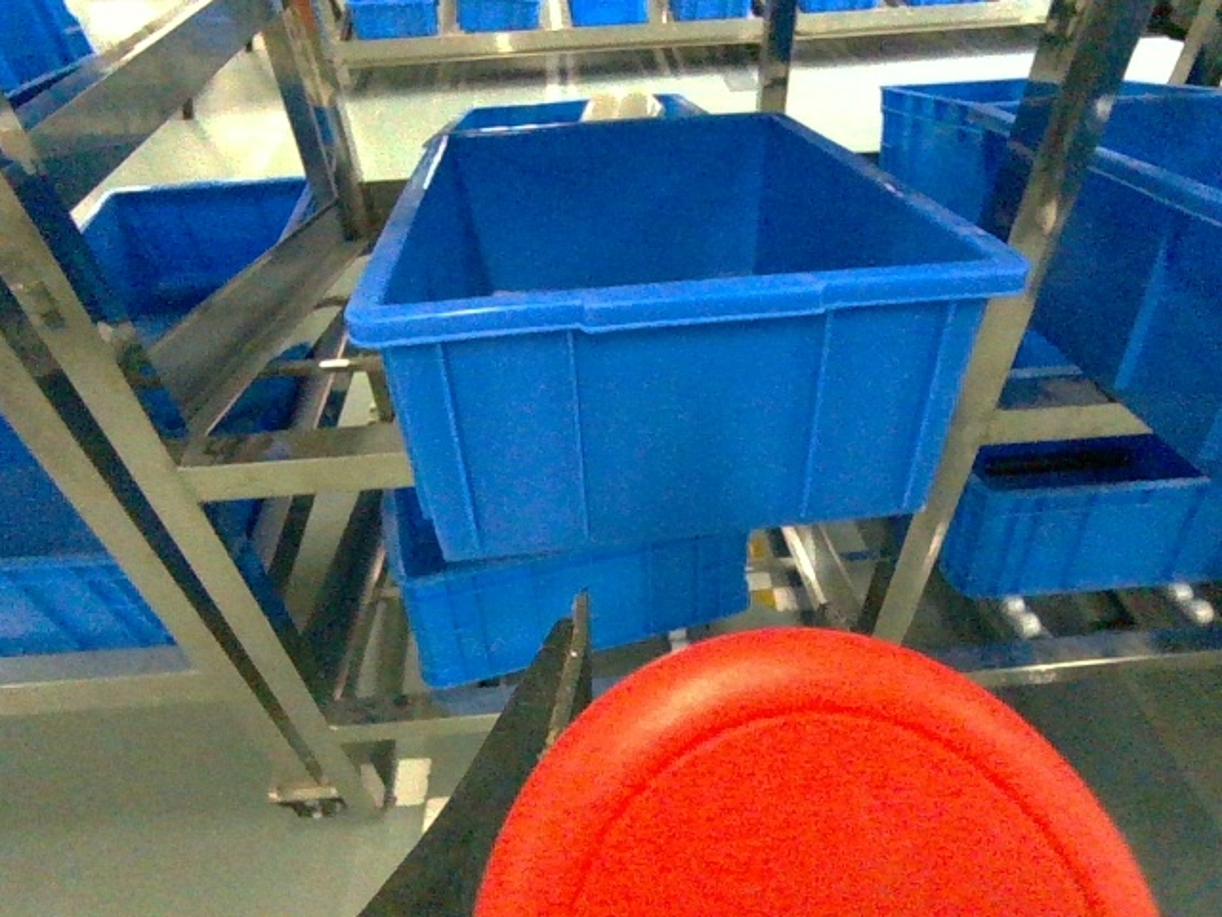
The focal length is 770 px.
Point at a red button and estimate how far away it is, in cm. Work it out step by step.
Location: (812, 784)
Endpoints: (531, 771), (1075, 771)
Size in pixels = 1075 - 531 = 544 px
Actual size ≈ 4.9 cm
Distance = focal length * actual size / size in pixels = 770 * 4.9 / 544 = 6.9 cm
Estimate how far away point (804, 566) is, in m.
1.123
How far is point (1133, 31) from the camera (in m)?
0.443
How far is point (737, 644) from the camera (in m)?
0.074
